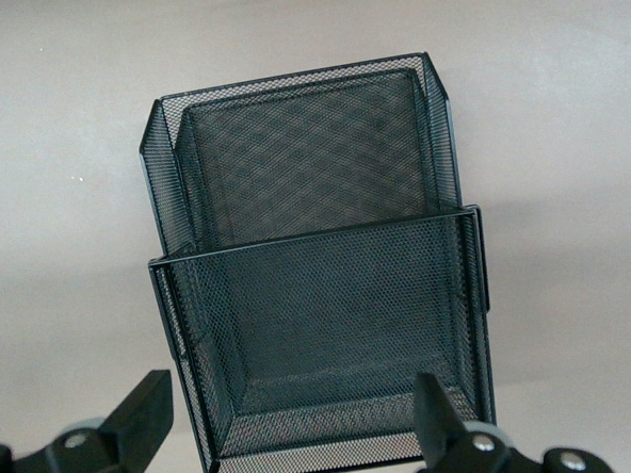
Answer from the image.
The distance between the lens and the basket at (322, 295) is 46.2cm.
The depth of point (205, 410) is 35.9cm.
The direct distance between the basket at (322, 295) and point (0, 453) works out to 37.1cm.
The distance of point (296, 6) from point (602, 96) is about 33.2cm.
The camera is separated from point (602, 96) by 42.1cm.
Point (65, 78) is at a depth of 43.6cm.
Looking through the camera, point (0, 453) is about 10.1cm away.
